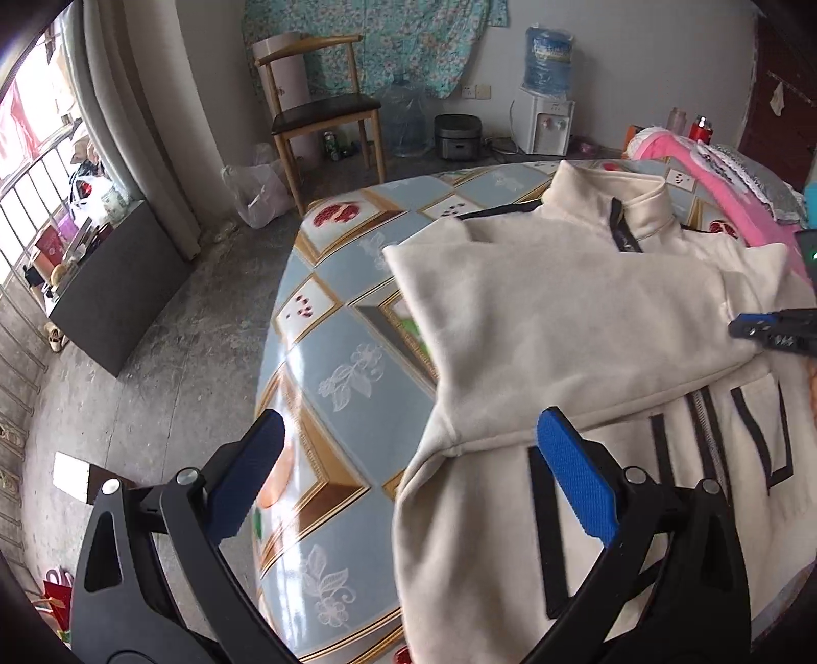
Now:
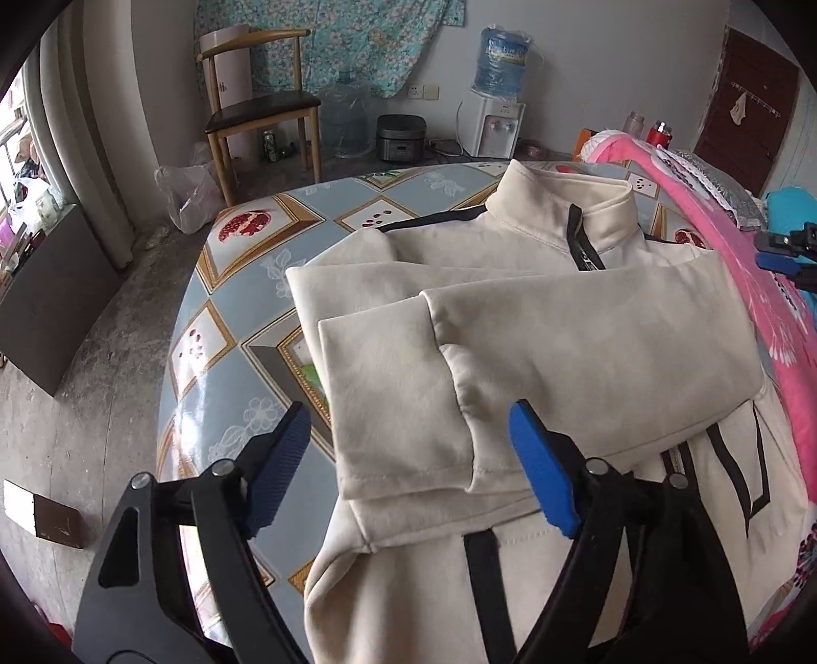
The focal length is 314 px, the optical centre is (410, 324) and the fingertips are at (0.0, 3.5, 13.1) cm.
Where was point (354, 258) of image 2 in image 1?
[439, 240]
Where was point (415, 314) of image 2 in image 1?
[493, 280]
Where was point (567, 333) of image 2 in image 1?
[609, 299]
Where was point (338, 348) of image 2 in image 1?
[433, 305]
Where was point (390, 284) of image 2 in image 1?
[471, 258]
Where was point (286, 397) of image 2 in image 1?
[389, 342]
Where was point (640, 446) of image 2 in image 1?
[668, 389]
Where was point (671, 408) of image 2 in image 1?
[694, 364]
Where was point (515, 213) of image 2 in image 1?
[566, 206]
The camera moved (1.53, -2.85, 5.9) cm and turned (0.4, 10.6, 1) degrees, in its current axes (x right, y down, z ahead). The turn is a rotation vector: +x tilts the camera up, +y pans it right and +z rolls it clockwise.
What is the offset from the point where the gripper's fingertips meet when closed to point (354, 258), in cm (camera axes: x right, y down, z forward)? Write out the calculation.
Same point in image 1: (439, 240)
Lens distortion: too large to triangulate
Depth by eye ≈ 23.3 cm
Right of the camera ≈ -4.3 cm
Down from the camera ≈ -5.0 cm
From the fingertips = (right, down, depth) − fingertips = (-4.3, -5.0, 23.3) − (0.0, 3.5, 13.1) = (-4.3, -8.5, 10.2) cm
Between the fingers? no
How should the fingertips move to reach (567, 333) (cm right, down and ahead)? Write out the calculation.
Same point in image 1: (609, 299)
Lens distortion: too large to triangulate
Depth by eye ≈ 19.3 cm
Right of the camera ≈ 10.5 cm
Down from the camera ≈ 0.6 cm
From the fingertips = (right, down, depth) − fingertips = (10.5, 0.6, 19.3) − (0.0, 3.5, 13.1) = (10.5, -2.9, 6.2) cm
Between the fingers? no
